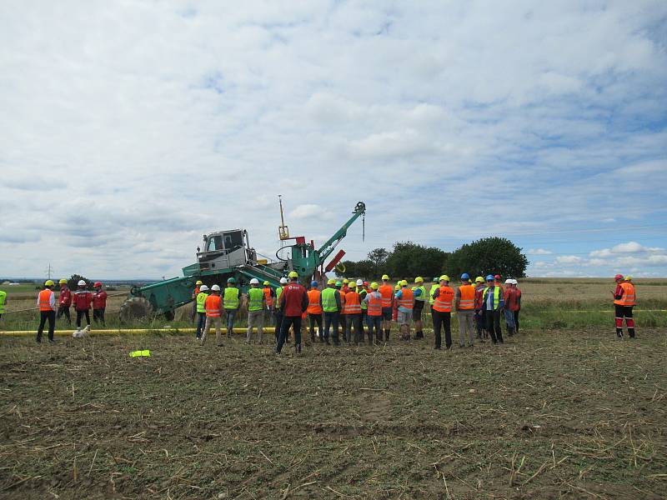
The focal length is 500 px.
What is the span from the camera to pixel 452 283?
194 feet

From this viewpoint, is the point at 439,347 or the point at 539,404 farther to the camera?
the point at 439,347

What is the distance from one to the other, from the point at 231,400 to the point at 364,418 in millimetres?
2012

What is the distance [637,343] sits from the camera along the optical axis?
11867 mm

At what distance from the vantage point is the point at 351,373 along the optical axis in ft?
28.4

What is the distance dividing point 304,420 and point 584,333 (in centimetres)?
1116

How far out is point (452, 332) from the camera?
1509cm

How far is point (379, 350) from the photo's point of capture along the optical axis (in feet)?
37.4

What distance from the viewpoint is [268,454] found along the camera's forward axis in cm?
497

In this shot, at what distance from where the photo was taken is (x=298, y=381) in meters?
8.09

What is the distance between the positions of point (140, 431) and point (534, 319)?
49.4 feet

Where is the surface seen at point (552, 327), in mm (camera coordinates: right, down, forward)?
(6941, 2472, 15742)

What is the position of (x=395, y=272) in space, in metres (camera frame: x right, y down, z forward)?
(8.92, 3.17, 71.31)

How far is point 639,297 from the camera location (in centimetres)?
3094

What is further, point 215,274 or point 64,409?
point 215,274

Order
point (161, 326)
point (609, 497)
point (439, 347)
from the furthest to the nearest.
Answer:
point (161, 326)
point (439, 347)
point (609, 497)

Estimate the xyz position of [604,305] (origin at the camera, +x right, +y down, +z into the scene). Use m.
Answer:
(13.59, 2.78, 24.86)

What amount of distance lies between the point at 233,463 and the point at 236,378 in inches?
140

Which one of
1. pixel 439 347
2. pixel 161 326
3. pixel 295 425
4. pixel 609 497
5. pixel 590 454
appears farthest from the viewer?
pixel 161 326

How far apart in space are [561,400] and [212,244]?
49.8 feet

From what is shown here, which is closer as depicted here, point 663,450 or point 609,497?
point 609,497

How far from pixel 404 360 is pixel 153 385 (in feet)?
15.5

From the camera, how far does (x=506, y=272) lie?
6419 cm
